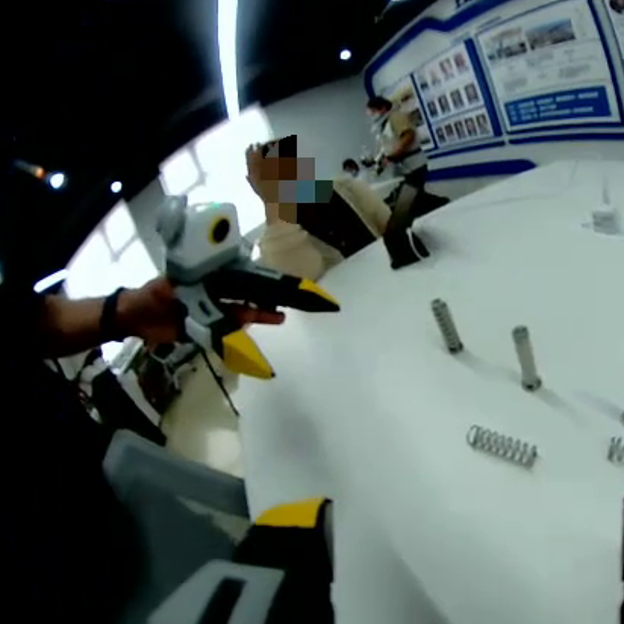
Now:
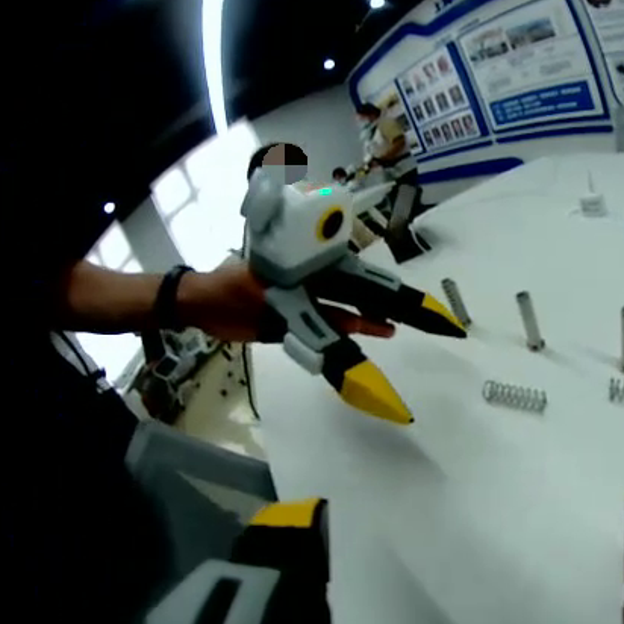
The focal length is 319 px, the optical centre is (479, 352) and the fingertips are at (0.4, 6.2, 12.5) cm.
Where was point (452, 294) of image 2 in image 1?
[442, 318]
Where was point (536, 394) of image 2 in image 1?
[526, 447]
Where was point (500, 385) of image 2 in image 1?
[487, 432]
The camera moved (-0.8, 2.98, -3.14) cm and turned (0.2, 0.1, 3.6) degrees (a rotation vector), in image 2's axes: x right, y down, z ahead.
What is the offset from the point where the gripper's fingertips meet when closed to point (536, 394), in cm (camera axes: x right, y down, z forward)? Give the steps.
Same point in image 1: (526, 447)
Lens distortion: small
With the camera's turn undone = (526, 447) rotated by (-0.2, -0.1, -3.6) degrees = (531, 445)
Shift in y = 445 - 394 = 51 px
Pixels from centre = 445 - 352 = 93 px
Depth = (focal length * move down - pixels from centre * move ahead) / shift = (319 * 2.98 - 93 * (-3.14)) / 51 = (950.62 - (-292.02)) / 51 = 1242.64 / 51 = 24.4 cm
Right of the camera ~ 4.5 cm
Down from the camera ~ 3.3 cm
Offset = (right, down, depth) - fingertips = (4.5, 3.3, 24.4) - (0.4, 6.2, 12.5) = (4.1, -2.9, 11.9) cm
Between the fingers? no
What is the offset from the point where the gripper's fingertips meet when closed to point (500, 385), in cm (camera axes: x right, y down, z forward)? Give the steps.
Same point in image 1: (487, 432)
Lens distortion: small
With the camera's turn undone = (487, 432) rotated by (-0.2, -0.1, -3.6) degrees = (491, 433)
Shift in y = 433 - 385 = 48 px
Pixels from centre = 433 - 352 = 81 px
Depth = (focal length * move down - pixels from centre * move ahead) / shift = (319 * 2.98 - 81 * (-3.14)) / 48 = (950.62 - (-254.34)) / 48 = 1204.96 / 48 = 25.1 cm
Right of the camera = (x - centre x) * depth / focal length = (500 - 479) * 25.1 / 319 = 1.7 cm
Down from the camera = (y - centre y) * depth / focal length = (385 - 352) * 25.1 / 319 = 2.6 cm
Offset = (right, down, depth) - fingertips = (1.7, 2.6, 25.1) - (0.4, 6.2, 12.5) = (1.3, -3.6, 12.6) cm
Between the fingers? no
